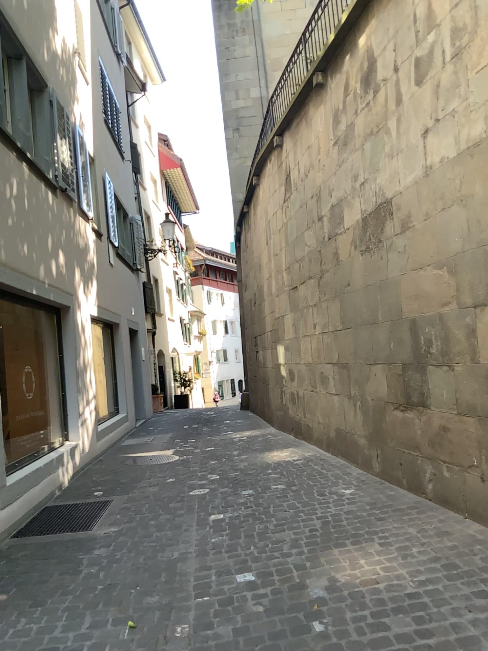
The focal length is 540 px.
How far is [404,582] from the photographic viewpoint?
2752mm

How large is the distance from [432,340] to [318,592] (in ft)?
6.33

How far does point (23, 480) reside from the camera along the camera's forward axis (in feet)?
15.4

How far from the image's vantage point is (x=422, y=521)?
3541mm

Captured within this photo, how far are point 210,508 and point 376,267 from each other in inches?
97.8

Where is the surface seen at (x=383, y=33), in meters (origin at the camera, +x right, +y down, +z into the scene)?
(1.13, -2.36, 4.39)

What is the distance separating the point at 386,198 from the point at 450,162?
0.93m

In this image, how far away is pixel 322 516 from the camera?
12.8 ft

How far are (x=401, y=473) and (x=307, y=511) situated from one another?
0.87 meters

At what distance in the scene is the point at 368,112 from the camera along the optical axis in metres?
4.72

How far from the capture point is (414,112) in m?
3.94

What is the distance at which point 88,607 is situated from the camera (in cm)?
288

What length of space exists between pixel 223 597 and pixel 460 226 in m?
2.62

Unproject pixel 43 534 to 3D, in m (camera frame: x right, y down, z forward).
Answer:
(-1.54, 1.61, 4.15)

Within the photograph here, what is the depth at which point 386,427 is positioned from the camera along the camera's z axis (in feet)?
15.2

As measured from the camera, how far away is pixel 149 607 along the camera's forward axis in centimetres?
283

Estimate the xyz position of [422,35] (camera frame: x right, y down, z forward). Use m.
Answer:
(1.24, -2.03, 3.81)

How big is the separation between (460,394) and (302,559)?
147cm
